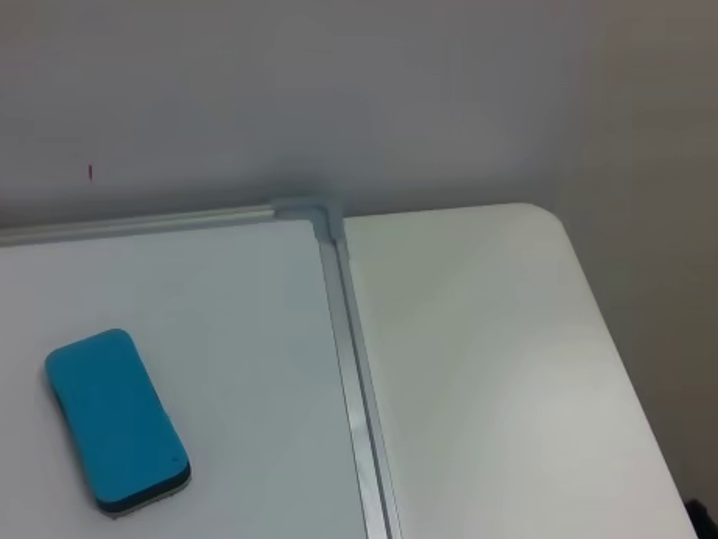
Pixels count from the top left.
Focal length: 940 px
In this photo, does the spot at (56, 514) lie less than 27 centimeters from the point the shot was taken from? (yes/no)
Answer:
no
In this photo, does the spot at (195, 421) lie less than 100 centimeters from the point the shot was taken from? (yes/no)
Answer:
yes
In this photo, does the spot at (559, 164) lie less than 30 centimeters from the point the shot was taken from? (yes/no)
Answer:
no
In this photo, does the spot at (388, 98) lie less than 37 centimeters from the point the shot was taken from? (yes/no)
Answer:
no
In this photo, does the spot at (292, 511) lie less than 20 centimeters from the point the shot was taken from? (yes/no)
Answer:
no
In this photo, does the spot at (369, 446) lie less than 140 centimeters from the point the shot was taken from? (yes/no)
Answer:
yes
